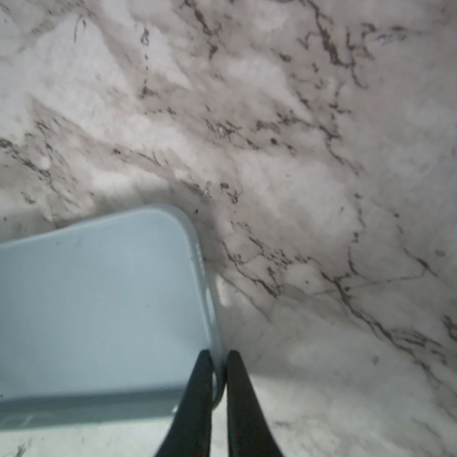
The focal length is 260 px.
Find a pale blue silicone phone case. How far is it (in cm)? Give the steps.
Pixel: (72, 329)
Endpoints: (23, 239), (68, 423)
Size in pixels = sqrt((68 - 23)**2 + (423 - 239)**2) = 189 px
True size ~ 7.7 cm
Depth = focal length * true size / size in pixels = 260 * 7.7 / 189 = 10.6 cm
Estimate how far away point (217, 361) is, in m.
0.095
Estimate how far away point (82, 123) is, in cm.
9.4
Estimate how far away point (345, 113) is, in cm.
8.0
